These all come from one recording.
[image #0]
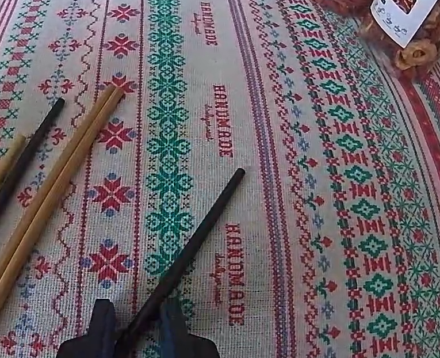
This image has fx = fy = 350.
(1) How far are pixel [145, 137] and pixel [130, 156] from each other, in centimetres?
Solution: 1.1 cm
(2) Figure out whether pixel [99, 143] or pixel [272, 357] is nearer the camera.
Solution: pixel [272, 357]
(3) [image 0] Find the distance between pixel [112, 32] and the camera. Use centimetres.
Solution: 17.6 cm
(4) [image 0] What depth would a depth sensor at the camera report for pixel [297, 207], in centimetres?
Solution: 15.0 cm
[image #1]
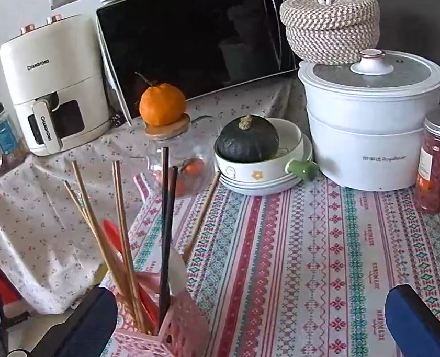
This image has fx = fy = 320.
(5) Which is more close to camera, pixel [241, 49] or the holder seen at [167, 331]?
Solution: the holder seen at [167, 331]
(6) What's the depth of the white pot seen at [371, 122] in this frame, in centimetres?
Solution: 38.6 cm
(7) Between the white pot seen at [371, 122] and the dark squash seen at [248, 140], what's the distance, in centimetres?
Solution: 19.0 cm
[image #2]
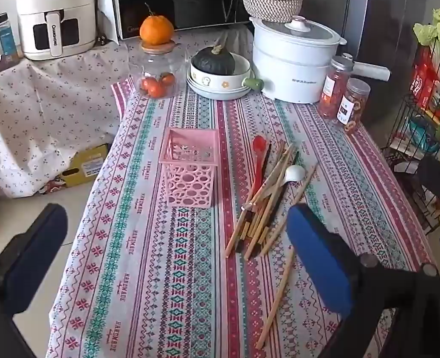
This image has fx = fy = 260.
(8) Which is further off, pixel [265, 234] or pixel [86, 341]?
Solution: pixel [265, 234]
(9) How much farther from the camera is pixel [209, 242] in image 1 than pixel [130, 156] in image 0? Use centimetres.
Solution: 32.4 cm
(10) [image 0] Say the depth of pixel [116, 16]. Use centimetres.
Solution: 18.3 cm
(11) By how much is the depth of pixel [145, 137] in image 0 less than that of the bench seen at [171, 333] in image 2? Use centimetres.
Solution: 11.6 cm
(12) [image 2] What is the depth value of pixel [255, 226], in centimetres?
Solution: 38.3 cm
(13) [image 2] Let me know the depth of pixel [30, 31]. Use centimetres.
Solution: 46.1 cm
